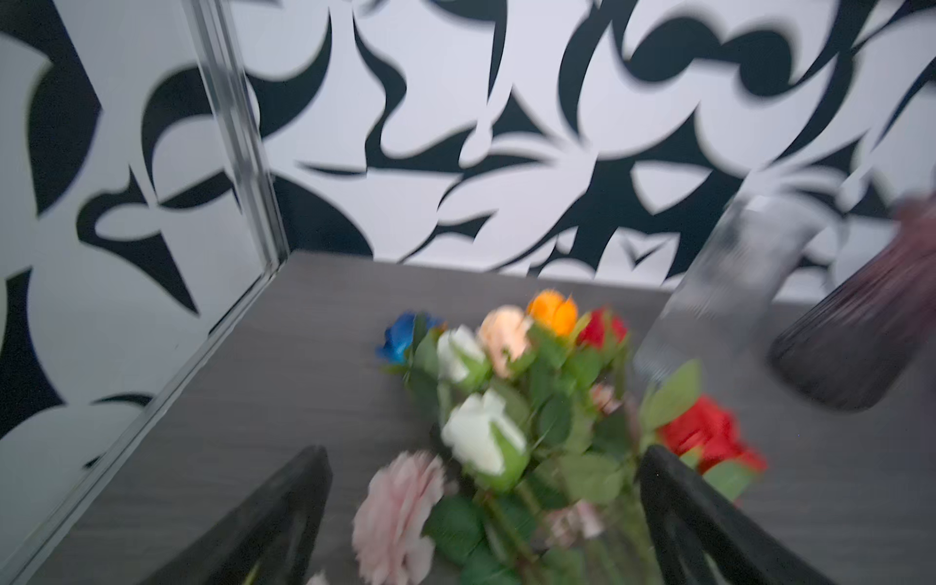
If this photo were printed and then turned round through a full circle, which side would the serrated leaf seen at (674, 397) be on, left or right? right
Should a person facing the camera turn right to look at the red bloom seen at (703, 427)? no
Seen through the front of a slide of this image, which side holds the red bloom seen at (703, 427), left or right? right
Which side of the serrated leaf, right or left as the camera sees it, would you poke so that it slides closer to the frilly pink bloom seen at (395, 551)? right
